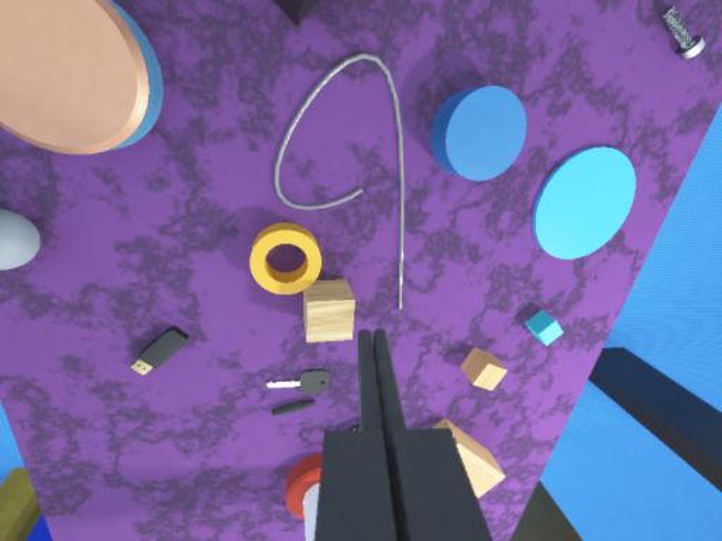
> left or right for the roll of tape at (281, 278)
Left
> Which is closer, the cylinder at (478, 133) or the plug at (292, 407), to the gripper fingertips?
The cylinder
> Quick one: is the spot at pixel (378, 300) leftward of the tool tip?
No
> How far apart are the jaw tips and the cube at (329, 310) in millimetres?
93 mm
> Tell me whether the jaws would still fall short of the key at (306, 382) once pushed 300 mm along their axis.
No
> Is the can at (76, 75) within a radius of 300 mm around the gripper fingertips?
Yes
> Is the gripper going to be short of the USB stick at (160, 350) even after moving 60 mm in the direction it points?
Yes
> How far should you strafe to line up with the key at (306, 382) in millimetres?
Left: 53 mm
